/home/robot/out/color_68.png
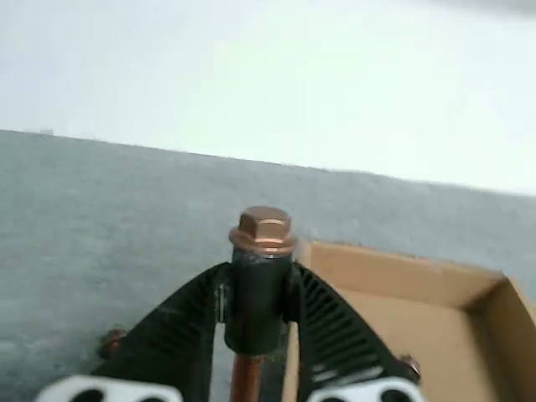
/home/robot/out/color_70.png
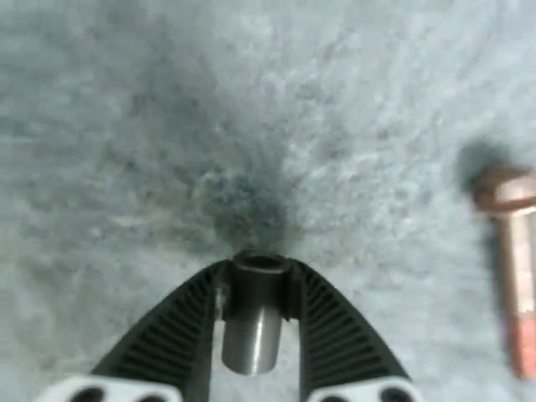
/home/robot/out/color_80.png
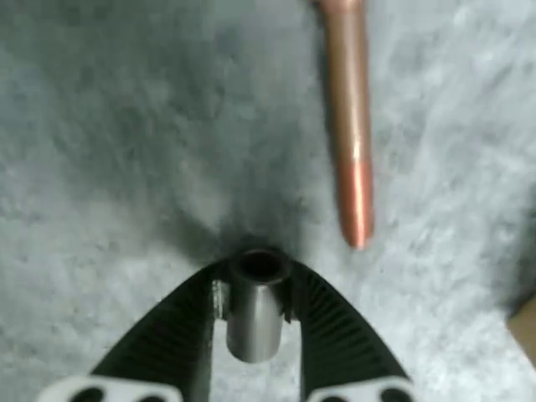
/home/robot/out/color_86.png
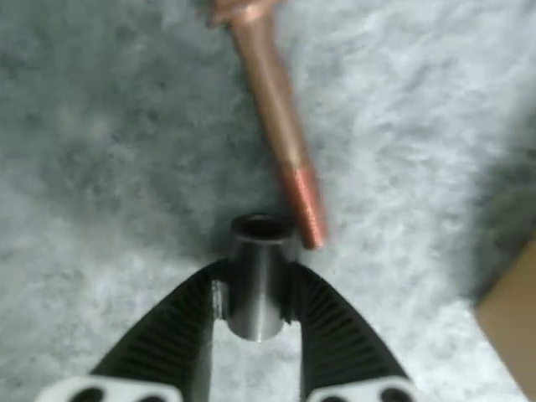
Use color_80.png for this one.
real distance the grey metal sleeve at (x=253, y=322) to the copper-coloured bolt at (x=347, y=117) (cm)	6.1
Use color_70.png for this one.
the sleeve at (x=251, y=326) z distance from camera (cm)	11.3
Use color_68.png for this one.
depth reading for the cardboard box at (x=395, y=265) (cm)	28.2
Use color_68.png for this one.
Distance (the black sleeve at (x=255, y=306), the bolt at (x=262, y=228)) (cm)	2.5
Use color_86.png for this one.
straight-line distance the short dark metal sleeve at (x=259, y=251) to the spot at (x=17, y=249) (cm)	8.1
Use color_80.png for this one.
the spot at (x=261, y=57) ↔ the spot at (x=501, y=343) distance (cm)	12.3
